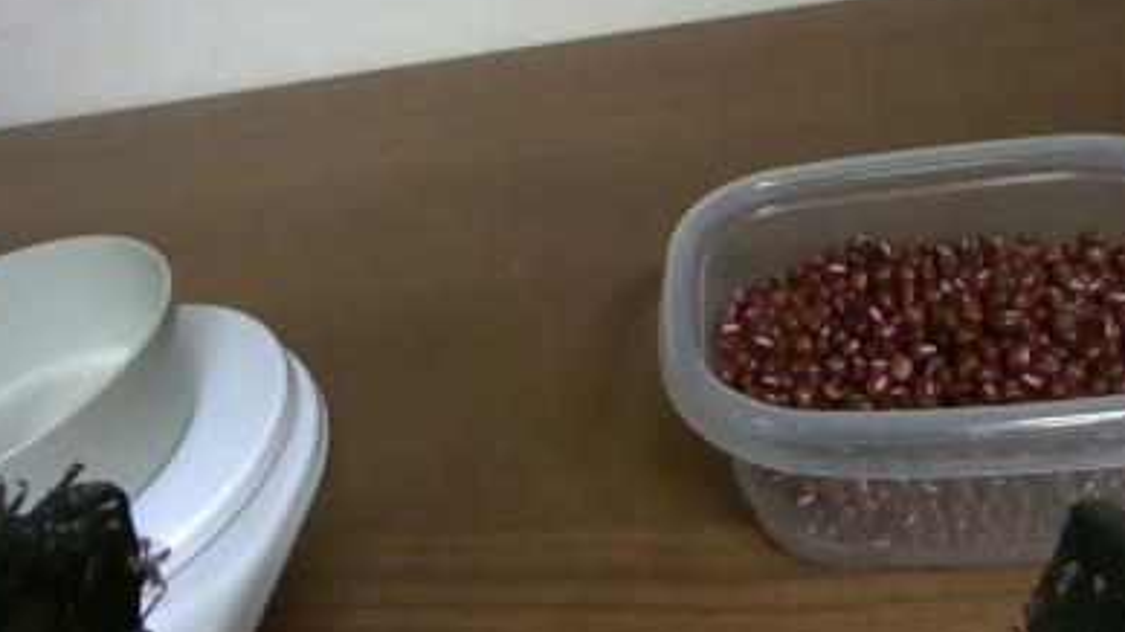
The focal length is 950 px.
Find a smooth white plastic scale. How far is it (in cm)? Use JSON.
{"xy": [221, 505], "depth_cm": 27.7}
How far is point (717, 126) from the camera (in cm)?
48.7
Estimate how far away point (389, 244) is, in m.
0.450
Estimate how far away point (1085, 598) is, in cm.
8.9
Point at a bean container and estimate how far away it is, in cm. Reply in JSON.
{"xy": [897, 488], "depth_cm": 22.6}
